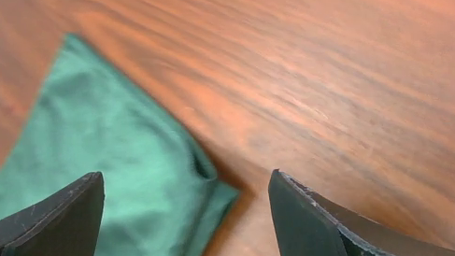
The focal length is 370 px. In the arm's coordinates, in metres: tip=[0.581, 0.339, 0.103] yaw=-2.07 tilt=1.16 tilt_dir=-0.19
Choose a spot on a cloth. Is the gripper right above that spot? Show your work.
Cloth: at (92, 120)
Where the gripper would land: (268, 187)
Gap right in the picture ≈ -0.158 m
Gap up in the picture ≈ 0.061 m
Picture right, in the arm's axes = (cos(yaw), sin(yaw)) = (cos(-2.07), sin(-2.07)) = (-0.479, -0.878)
Picture up, in the arm's axes = (-sin(yaw), cos(yaw)) = (0.878, -0.479)
Move = gap right * picture right + gap up * picture up = -0.158 * (-0.479, -0.878) + 0.061 * (0.878, -0.479) = (0.129, 0.110) m
Target = tip + move = (0.581, 0.339) + (0.129, 0.110) = (0.710, 0.449) m
Distance to move = sqrt(0.129^2 + 0.110^2) = 0.170 m
Lined up (within 0.02 m)? 0.170 >= 0.02, so no
